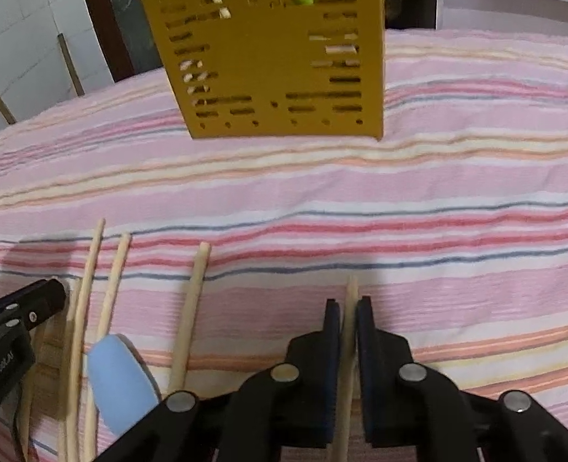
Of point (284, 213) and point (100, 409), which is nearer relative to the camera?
point (100, 409)

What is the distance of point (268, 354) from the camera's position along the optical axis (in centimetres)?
13.4

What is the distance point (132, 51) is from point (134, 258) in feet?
5.606

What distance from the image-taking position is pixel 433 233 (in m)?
0.153

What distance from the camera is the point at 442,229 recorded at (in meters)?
0.153

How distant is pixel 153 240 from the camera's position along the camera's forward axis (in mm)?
191

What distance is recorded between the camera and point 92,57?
1.427 metres

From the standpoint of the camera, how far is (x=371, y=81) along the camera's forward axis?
0.189 m

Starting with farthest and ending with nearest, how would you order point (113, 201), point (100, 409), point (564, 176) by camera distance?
1. point (113, 201)
2. point (564, 176)
3. point (100, 409)

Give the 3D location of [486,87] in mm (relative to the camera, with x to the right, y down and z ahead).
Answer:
(162, -119, 224)

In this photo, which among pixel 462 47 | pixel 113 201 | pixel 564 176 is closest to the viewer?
pixel 564 176

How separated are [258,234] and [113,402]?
11.3cm

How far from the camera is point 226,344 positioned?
0.464 feet

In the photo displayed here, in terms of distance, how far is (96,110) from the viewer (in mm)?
352

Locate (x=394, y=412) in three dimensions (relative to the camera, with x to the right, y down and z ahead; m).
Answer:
(0.022, 0.040, 0.063)

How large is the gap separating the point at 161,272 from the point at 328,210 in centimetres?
9.5

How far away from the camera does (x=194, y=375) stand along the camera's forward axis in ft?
0.442

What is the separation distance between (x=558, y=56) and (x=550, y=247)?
0.940ft

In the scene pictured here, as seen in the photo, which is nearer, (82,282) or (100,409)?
(100,409)

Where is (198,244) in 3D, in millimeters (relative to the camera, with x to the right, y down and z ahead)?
(-47, 7, 181)

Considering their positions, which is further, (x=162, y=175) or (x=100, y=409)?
(x=162, y=175)

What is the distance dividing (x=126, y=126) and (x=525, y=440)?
0.355 meters

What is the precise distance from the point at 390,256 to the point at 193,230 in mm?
108
